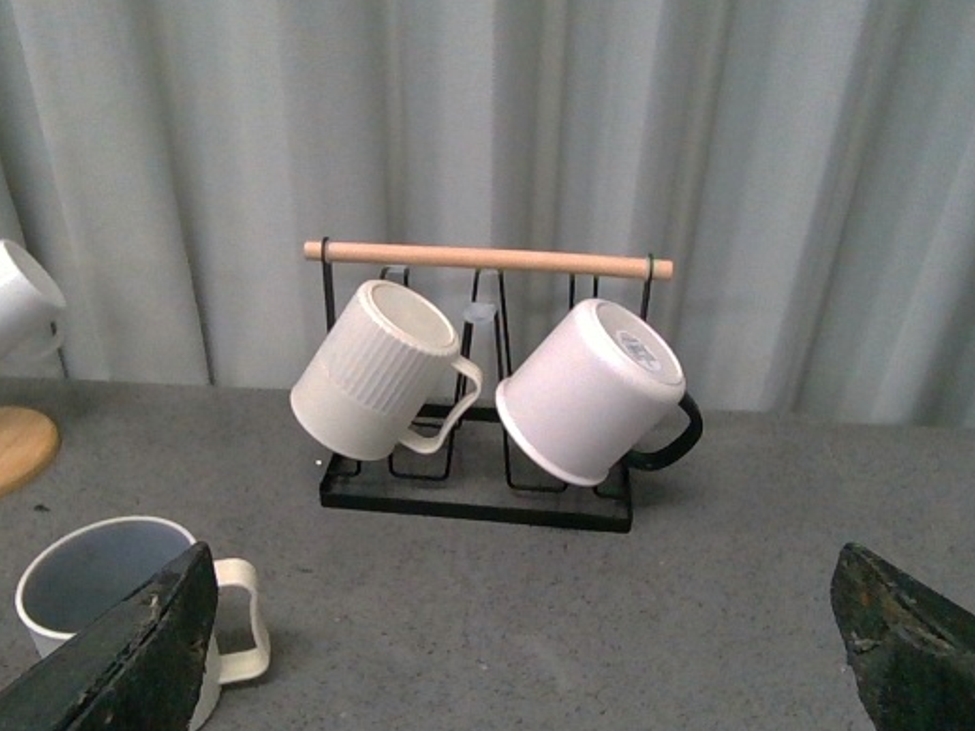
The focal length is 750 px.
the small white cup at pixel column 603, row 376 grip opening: 11.5 cm
